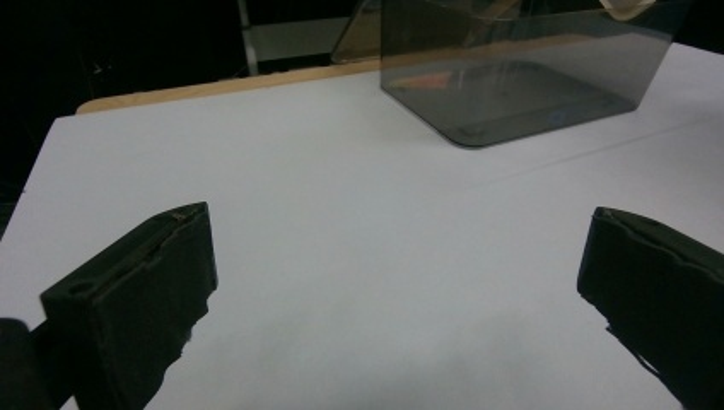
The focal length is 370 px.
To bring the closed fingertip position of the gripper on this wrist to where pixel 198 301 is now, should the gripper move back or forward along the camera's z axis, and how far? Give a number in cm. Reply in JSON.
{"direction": "back", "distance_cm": 3.4}

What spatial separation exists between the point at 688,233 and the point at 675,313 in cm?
22.1

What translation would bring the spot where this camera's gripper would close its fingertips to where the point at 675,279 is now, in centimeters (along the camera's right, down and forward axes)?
(4.5, 0.6, -4.9)

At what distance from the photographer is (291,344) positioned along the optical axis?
0.169 m

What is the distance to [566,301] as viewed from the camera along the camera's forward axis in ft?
0.617

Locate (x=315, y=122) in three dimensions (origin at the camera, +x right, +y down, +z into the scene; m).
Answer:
(-0.044, -0.077, 0.345)

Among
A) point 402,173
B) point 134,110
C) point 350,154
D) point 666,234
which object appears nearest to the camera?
point 666,234

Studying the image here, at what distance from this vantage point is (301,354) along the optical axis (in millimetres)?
166

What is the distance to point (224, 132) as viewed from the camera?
1.078 ft

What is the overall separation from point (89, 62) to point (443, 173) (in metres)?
1.557

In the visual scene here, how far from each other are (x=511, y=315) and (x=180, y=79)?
5.740ft

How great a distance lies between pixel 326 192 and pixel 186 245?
7.30 inches

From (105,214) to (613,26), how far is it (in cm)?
39.7

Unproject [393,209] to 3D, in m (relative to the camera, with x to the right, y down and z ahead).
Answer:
(0.021, 0.003, 0.246)

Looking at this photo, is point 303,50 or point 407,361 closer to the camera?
point 407,361

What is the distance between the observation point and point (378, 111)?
14.20 inches

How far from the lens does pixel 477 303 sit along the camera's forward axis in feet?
0.614

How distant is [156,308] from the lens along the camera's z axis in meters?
0.067

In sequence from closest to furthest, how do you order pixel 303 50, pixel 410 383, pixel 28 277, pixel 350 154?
pixel 410 383 → pixel 28 277 → pixel 350 154 → pixel 303 50

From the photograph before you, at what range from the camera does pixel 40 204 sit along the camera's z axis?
25.0cm

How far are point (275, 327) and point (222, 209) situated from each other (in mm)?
102

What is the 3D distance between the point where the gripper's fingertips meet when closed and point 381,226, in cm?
11.8

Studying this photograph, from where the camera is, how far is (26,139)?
1277 millimetres

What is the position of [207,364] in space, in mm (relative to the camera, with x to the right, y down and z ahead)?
(-68, 70, 162)

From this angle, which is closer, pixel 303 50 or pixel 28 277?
pixel 28 277

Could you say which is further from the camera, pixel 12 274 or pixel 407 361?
pixel 12 274

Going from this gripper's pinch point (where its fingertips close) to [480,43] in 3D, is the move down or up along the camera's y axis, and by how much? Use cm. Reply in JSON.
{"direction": "up", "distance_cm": 12.0}
